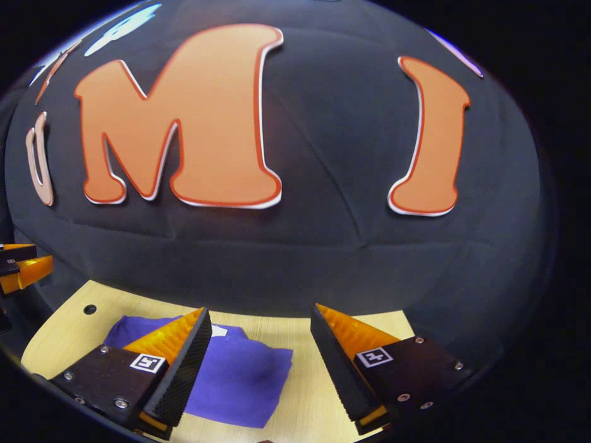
The white tag at pixel (219, 330) has a depth from the camera of 35.7 cm.
The camera is separated from the surface at (208, 189) by 19.9 cm.
Along the camera's viewing axis, the surface at (213, 220) is 22.6 cm out.
